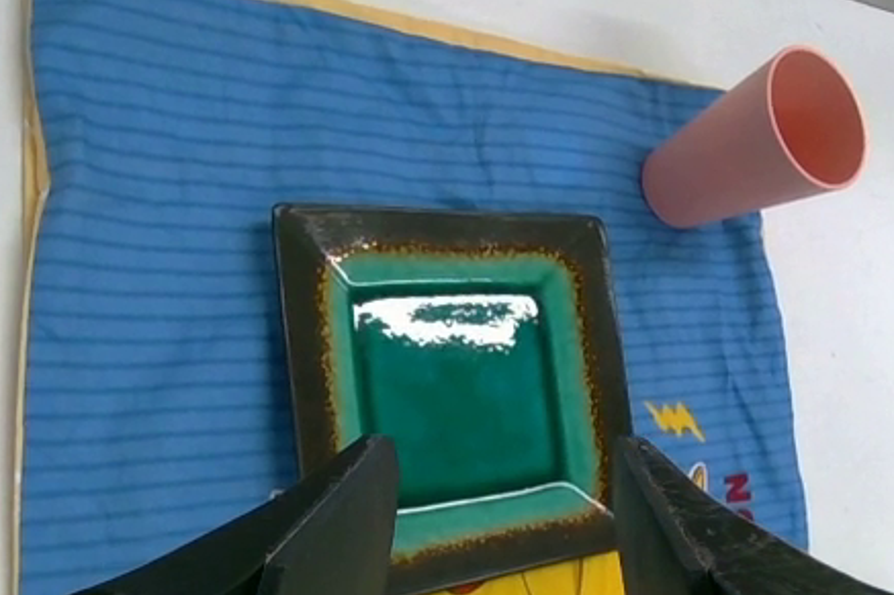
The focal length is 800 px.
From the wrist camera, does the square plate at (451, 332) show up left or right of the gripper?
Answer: From what I can see, left.
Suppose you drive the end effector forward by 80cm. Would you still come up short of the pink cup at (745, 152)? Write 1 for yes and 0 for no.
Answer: 0
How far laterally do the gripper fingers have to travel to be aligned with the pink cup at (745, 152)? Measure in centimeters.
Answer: 13.1cm right to line up with the pink cup at (745, 152).
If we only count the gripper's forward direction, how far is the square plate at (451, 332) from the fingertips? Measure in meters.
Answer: Approx. 0.219m.
